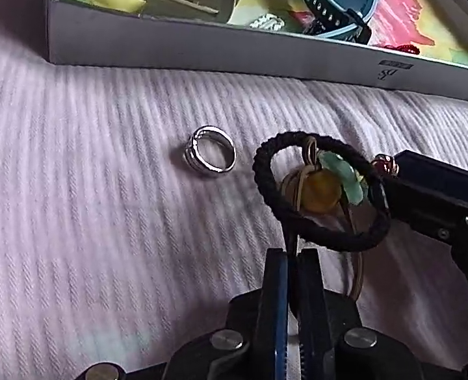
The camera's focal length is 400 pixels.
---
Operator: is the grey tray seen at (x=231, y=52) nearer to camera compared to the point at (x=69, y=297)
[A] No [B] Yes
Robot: [A] No
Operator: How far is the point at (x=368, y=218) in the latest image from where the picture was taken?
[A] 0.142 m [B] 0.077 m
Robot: [A] 0.142 m
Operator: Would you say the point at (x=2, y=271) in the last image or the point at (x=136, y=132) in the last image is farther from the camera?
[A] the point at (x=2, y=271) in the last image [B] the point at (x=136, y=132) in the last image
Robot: [B] the point at (x=136, y=132) in the last image
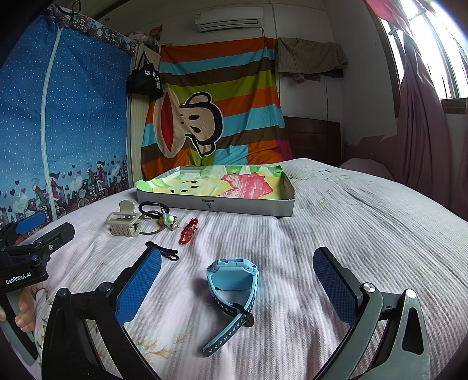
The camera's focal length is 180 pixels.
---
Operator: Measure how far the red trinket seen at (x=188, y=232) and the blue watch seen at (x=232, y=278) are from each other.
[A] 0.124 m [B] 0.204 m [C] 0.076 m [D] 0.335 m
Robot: [A] 0.124 m
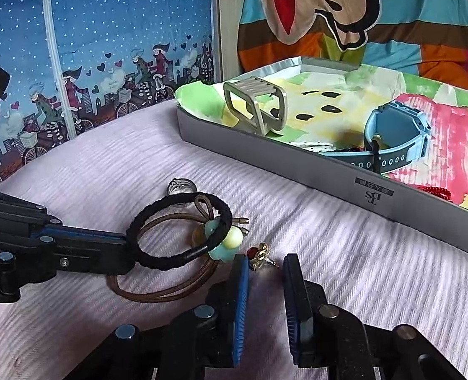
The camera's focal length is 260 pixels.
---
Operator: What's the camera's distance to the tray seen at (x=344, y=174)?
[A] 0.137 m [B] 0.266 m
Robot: [A] 0.137 m
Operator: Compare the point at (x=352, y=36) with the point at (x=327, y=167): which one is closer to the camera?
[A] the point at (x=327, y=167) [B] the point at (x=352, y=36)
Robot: [A] the point at (x=327, y=167)
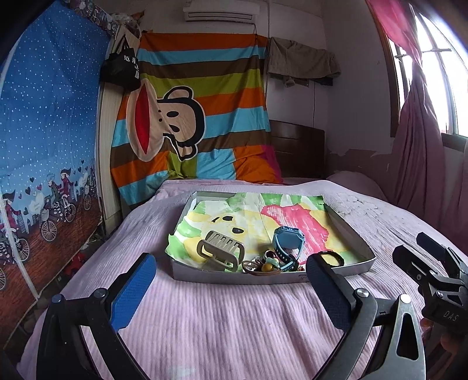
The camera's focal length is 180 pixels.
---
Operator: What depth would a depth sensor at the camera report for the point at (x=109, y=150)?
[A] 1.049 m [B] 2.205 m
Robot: [A] 1.049 m
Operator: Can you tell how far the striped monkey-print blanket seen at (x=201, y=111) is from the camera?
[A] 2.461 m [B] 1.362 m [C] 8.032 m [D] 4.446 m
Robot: [B] 1.362 m
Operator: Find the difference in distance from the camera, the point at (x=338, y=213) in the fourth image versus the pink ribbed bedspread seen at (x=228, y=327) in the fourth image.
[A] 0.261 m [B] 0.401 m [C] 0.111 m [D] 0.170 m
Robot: [A] 0.261 m
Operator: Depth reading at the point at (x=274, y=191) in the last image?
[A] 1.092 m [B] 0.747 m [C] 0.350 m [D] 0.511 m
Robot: [D] 0.511 m
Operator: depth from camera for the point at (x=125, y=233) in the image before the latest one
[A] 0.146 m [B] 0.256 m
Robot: [A] 0.146 m
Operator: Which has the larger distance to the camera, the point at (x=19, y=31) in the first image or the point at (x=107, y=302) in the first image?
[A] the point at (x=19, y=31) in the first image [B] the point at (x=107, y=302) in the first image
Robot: [A] the point at (x=19, y=31) in the first image
